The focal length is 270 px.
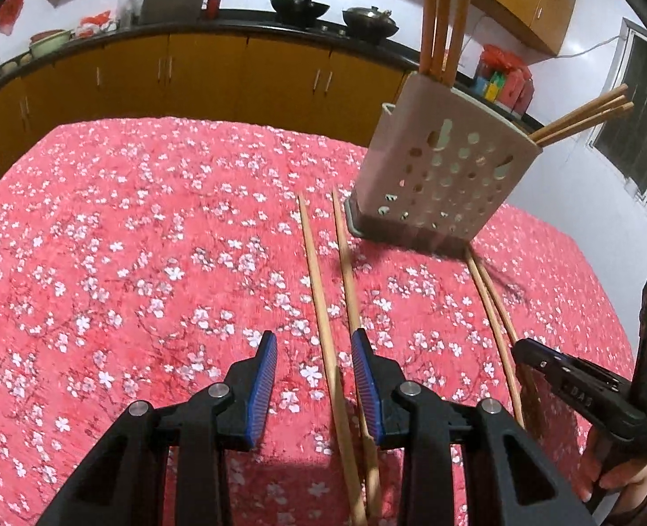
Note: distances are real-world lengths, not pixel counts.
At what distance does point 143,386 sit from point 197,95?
4.458 ft

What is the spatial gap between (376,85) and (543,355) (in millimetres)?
1349

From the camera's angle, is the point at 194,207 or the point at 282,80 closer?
the point at 194,207

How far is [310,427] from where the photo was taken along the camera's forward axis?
125 mm

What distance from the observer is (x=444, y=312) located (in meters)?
0.204

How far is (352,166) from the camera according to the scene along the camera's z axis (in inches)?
12.59

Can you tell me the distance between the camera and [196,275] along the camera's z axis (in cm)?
16.6

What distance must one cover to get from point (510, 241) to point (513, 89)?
177.9 cm

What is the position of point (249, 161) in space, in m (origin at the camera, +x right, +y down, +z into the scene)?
(-0.077, -0.107, 0.268)

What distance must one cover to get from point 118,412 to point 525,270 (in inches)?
17.29

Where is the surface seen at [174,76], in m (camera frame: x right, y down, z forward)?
(-0.684, -0.879, 0.919)

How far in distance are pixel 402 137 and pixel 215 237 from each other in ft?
0.495

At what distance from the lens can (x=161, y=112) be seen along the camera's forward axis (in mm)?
1043

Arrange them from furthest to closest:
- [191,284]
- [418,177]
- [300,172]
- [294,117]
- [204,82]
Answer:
1. [294,117]
2. [204,82]
3. [300,172]
4. [418,177]
5. [191,284]

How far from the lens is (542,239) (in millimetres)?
410

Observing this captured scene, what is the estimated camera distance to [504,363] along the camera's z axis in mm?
185

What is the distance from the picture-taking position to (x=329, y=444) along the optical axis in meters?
0.121

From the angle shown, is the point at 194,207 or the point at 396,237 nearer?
the point at 194,207

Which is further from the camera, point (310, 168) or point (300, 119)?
point (300, 119)

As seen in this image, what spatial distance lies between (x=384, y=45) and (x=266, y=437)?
199.9 cm

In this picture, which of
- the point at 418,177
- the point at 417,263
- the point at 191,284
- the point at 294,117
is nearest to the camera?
the point at 191,284

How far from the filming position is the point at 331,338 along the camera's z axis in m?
0.159

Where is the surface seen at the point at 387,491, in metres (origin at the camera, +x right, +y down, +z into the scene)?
(0.036, 0.123, 0.107)
